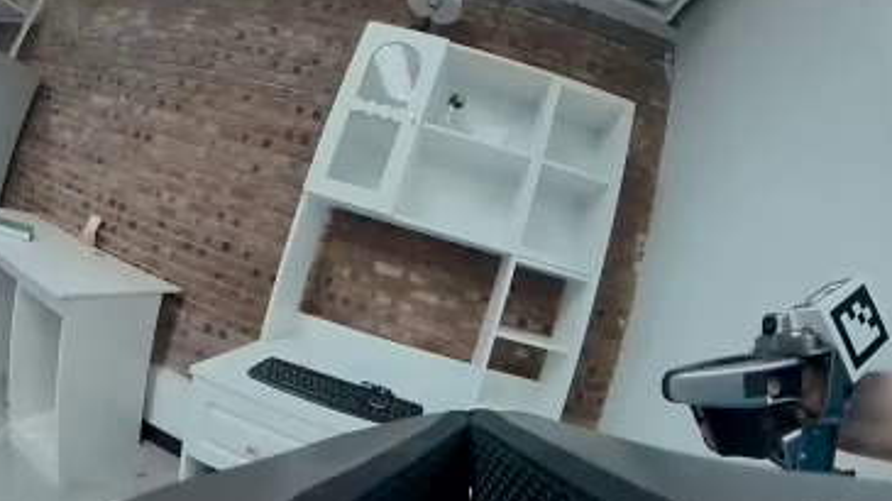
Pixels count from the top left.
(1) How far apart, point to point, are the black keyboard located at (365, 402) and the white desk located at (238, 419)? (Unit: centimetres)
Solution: 30.5 cm
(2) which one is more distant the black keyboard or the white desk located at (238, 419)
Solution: the black keyboard
